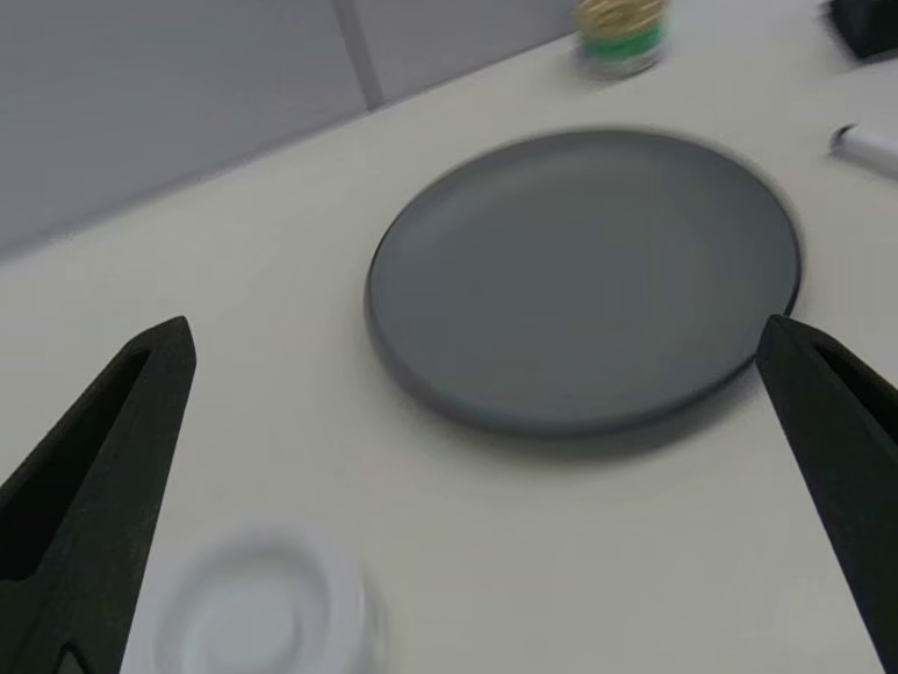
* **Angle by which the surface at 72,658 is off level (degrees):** 79
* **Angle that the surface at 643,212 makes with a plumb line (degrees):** 85
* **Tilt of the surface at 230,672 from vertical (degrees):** 84
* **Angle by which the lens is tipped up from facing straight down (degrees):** 44
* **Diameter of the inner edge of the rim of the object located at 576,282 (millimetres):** 206
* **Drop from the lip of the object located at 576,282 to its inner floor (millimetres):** 16
